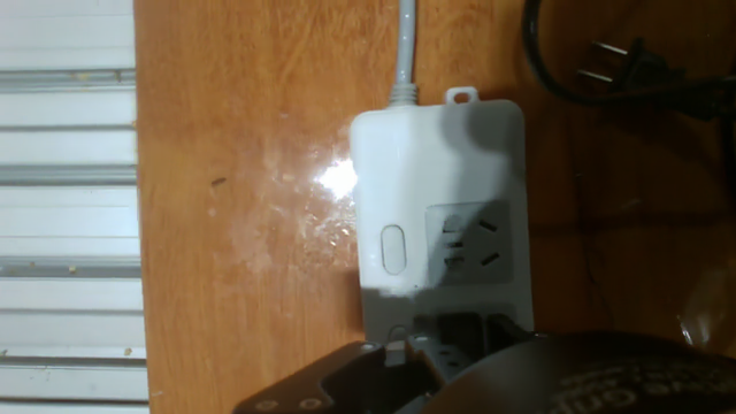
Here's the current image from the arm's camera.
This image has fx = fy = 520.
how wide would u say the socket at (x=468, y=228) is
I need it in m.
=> approx. 0.033 m
